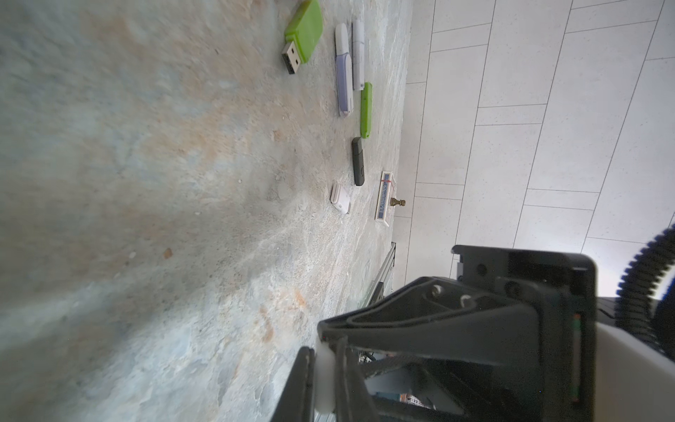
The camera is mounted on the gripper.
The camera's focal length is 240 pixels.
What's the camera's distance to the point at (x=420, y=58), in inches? 22.4 in
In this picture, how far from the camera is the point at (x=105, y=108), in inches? 2.6 in
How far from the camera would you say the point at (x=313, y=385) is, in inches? 3.1 in
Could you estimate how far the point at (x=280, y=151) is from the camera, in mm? 143 mm
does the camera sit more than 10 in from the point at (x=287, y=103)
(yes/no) No
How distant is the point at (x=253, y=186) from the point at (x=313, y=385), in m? 0.090 m
